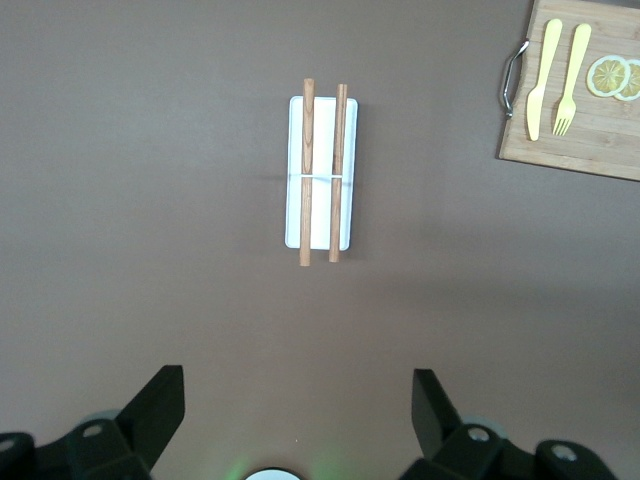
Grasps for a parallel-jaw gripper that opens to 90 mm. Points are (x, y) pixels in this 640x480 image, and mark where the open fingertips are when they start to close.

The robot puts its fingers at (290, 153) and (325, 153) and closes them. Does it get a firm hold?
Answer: Yes

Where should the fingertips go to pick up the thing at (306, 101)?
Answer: [[295, 176], [320, 177]]

